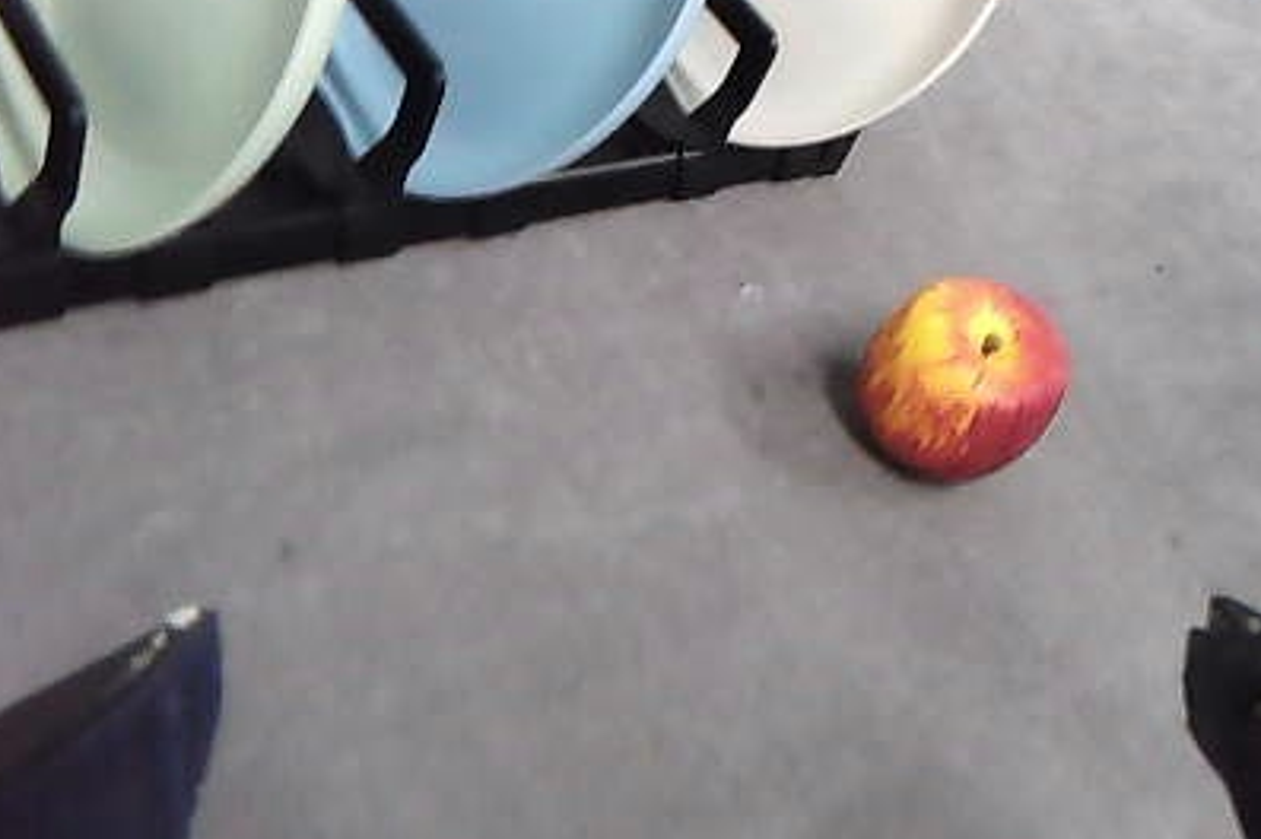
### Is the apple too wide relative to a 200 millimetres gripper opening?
No

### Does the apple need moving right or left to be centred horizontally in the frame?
left

